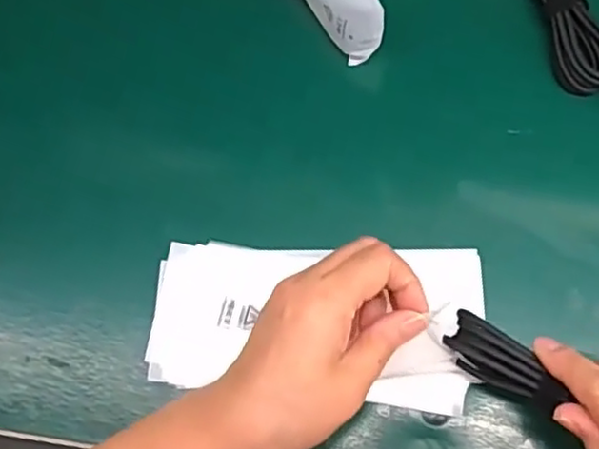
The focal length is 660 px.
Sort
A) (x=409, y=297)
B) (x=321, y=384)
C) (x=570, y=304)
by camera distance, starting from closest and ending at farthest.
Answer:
(x=321, y=384) < (x=409, y=297) < (x=570, y=304)

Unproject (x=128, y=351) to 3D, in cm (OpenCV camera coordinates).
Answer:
(-9.6, 7.1, 39.4)

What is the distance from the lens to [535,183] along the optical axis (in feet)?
1.291

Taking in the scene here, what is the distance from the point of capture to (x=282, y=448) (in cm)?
30.4

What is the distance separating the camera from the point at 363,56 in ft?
1.393

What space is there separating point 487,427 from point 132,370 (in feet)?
0.649

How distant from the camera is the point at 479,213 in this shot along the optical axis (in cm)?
39.2

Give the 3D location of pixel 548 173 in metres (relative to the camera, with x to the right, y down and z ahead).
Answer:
(0.153, -0.031, 0.394)

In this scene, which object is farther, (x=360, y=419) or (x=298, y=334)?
(x=360, y=419)

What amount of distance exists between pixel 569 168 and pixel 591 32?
0.091m

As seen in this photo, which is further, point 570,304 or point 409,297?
point 570,304

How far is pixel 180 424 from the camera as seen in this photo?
0.312 m

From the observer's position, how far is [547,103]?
1.332ft

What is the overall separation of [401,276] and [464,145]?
0.120 metres

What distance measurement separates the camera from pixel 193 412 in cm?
31.6

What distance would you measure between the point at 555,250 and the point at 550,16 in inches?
6.05

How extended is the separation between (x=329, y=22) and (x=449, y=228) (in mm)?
154

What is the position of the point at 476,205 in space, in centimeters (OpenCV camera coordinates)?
(10.7, -1.1, 39.3)

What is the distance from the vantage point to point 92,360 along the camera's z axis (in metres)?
0.395

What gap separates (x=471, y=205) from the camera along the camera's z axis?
1.293 feet

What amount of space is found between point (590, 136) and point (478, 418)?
183 mm

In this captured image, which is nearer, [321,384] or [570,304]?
[321,384]

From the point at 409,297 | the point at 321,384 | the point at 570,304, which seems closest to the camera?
the point at 321,384
